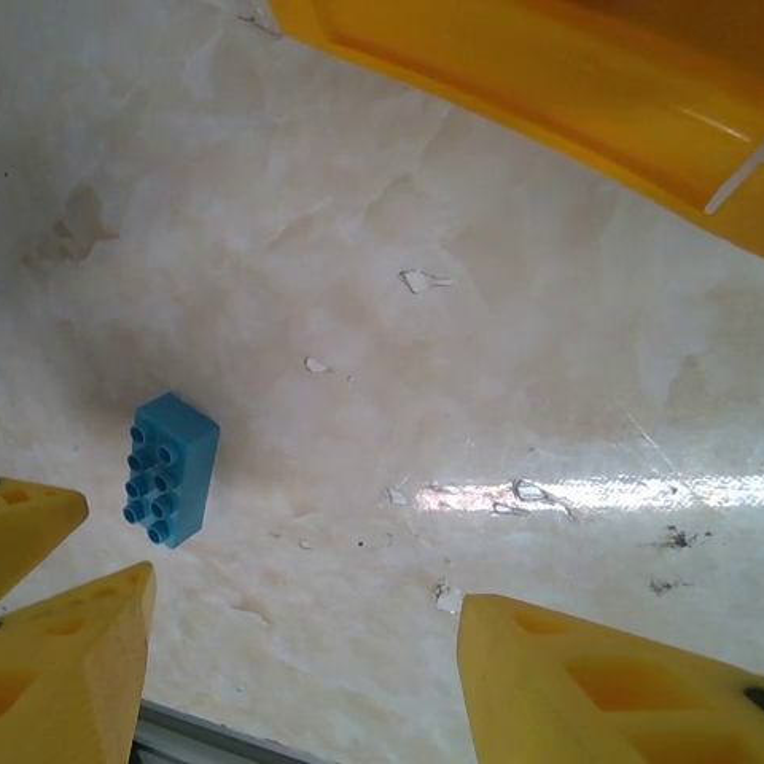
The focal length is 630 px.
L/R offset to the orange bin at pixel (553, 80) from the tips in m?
0.047 metres right
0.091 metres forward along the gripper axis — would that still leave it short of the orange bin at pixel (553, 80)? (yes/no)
No
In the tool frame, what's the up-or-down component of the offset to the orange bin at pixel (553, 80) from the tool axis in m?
0.074 metres up
